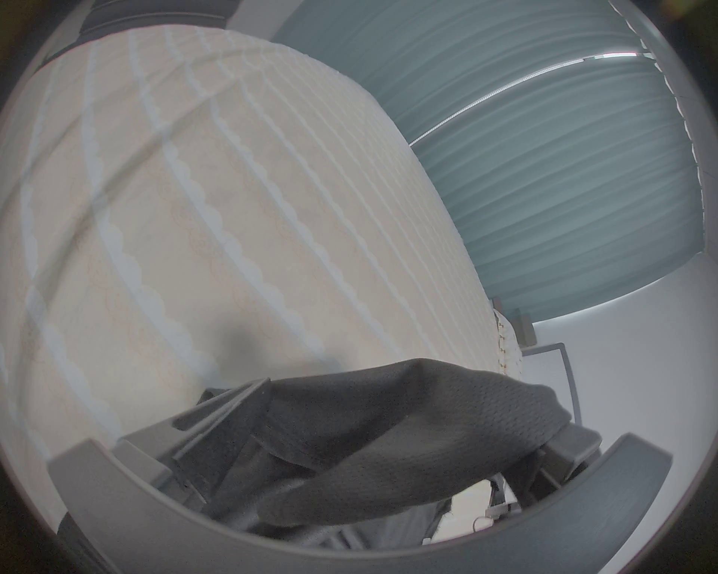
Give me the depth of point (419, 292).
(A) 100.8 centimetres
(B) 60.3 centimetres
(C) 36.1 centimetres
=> C
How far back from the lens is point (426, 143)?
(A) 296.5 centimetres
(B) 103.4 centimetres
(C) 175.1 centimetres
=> B
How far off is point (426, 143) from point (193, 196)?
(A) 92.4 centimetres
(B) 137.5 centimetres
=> B
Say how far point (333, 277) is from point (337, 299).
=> 2.5 centimetres
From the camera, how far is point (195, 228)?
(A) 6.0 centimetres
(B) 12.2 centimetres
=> B
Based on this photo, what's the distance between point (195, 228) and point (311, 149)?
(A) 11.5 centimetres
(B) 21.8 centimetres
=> B
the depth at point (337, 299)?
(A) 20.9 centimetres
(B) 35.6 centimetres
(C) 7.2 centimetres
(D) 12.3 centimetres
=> A
